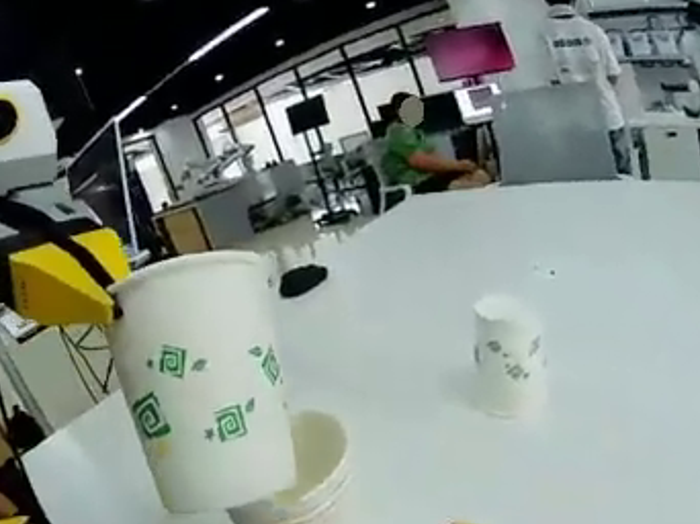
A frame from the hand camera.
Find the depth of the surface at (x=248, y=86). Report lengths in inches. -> 206.1 inches
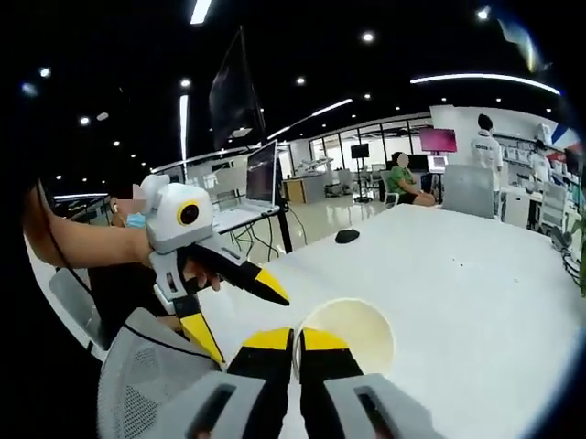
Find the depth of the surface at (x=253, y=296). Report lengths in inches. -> 18.4 inches
